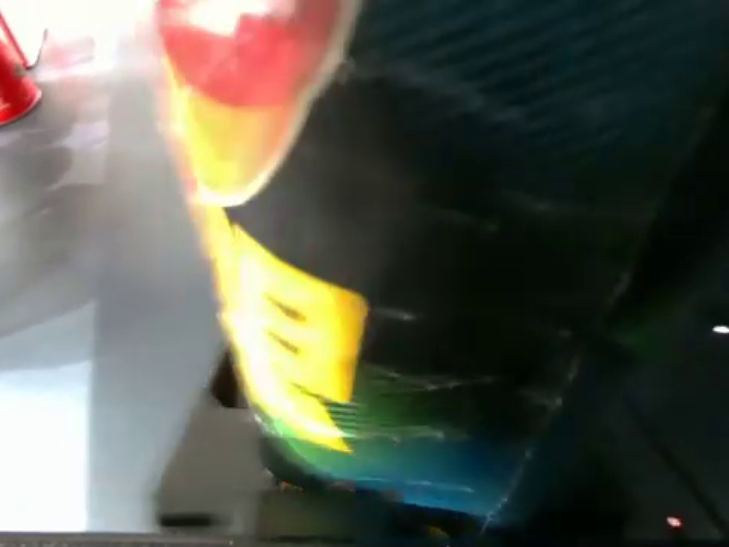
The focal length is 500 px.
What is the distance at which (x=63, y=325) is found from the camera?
212 millimetres

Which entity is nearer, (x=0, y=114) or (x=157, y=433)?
(x=157, y=433)

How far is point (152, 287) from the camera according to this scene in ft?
0.743

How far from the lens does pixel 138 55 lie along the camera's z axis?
1.263 ft

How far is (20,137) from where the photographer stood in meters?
0.310

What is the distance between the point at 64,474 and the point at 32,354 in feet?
0.199

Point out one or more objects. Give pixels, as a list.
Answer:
- canister (454, 260)

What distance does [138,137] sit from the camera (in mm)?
309

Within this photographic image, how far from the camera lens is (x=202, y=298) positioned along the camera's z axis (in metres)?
0.222

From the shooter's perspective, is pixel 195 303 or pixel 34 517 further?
pixel 195 303

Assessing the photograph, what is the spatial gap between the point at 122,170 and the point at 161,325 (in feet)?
0.411

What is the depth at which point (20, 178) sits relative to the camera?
28.2 centimetres

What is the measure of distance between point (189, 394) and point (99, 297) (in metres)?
0.074

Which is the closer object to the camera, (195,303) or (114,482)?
(114,482)

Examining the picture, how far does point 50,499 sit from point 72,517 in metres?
0.012

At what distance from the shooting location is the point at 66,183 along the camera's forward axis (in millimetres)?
279

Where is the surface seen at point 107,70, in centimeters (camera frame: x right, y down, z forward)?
(-20.1, -15.8, 37.1)

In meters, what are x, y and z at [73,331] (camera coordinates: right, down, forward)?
(-0.129, 0.026, 0.211)
